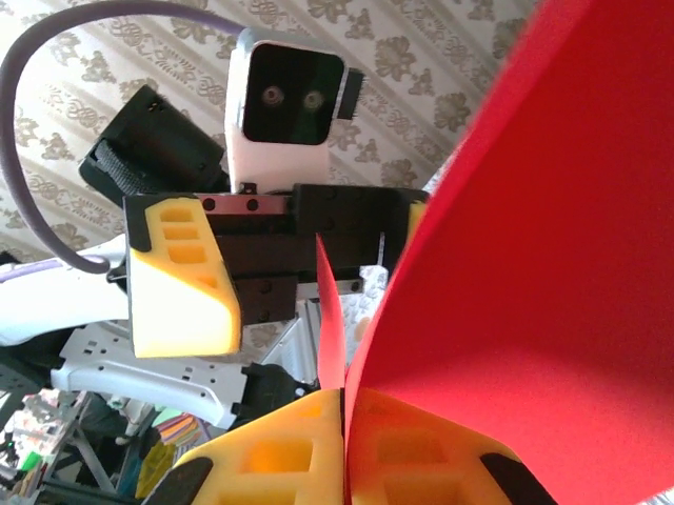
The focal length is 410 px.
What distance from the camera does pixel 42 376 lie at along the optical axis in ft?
1.31

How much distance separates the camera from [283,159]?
194 mm

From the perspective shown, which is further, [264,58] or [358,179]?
[358,179]

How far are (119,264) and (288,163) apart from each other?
0.608 ft

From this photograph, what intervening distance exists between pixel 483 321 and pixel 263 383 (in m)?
0.42

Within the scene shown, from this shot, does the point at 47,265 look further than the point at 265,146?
Yes

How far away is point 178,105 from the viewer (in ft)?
2.04

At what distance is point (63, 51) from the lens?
56.2 cm

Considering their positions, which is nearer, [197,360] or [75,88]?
[197,360]

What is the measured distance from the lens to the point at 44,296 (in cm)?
32.8

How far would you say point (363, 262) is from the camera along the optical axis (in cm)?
22.2

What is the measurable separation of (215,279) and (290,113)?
0.09m

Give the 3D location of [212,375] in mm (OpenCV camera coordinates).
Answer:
(-146, 141, 469)

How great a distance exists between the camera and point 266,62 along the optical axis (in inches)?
6.42

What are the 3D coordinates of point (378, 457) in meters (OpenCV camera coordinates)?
(0.006, 0.033, 0.065)

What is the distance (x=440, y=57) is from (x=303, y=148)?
1.877ft

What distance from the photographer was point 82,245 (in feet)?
2.29
